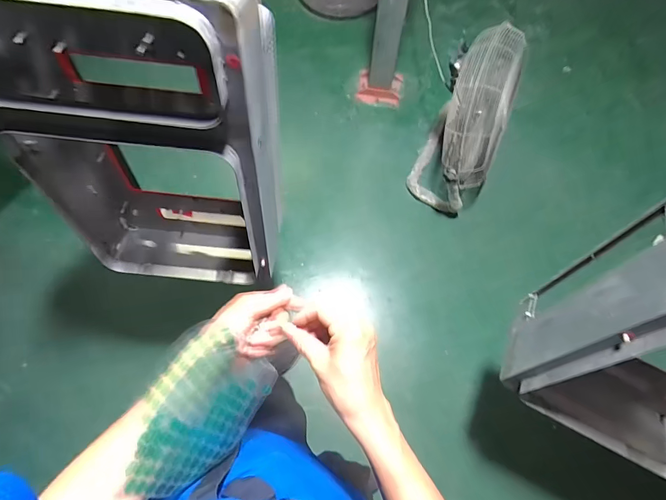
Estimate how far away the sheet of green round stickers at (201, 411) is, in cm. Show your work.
Edges: (229, 331), (127, 494)
Actual size: about 19.7 cm
Size in the image = sqrt((229 - 127)^2 + (494 - 331)^2) = 192 px
Focal length: about 360 px
Distance from the camera = focal length * actual size / size in the image = 360 * 19.7 / 192 = 36.9 cm
